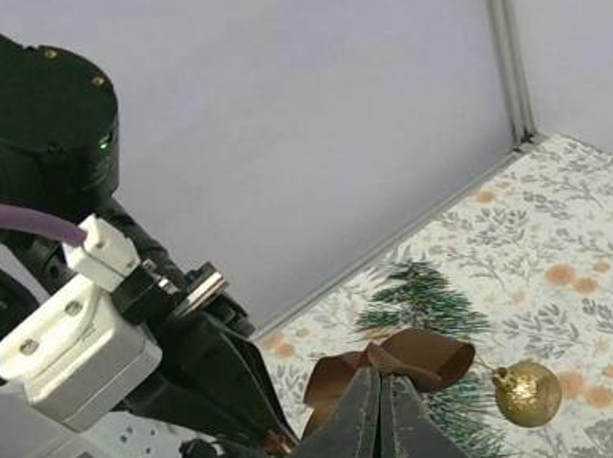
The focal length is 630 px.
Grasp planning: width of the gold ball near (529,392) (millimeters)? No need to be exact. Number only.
38
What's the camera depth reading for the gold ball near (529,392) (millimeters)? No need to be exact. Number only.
349
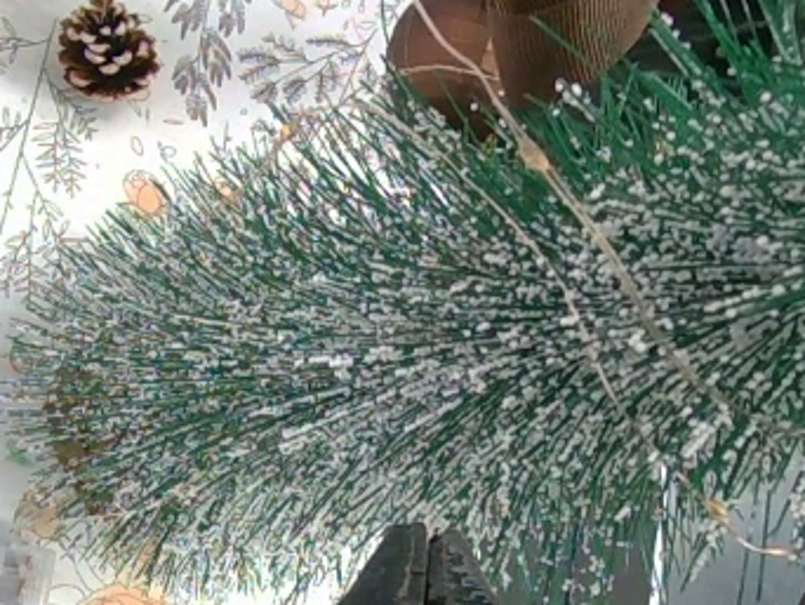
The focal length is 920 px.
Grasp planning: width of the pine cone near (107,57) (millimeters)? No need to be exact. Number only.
36
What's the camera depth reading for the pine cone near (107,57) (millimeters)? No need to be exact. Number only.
360
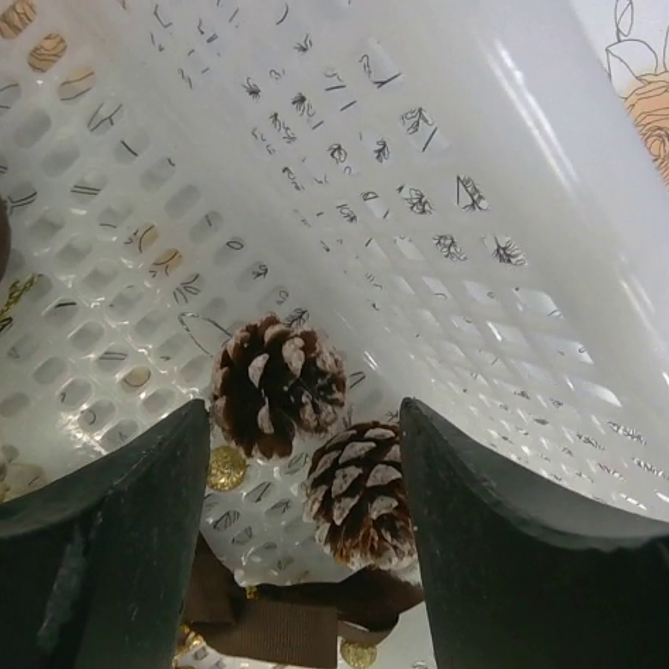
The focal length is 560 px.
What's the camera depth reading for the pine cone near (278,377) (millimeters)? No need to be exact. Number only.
149
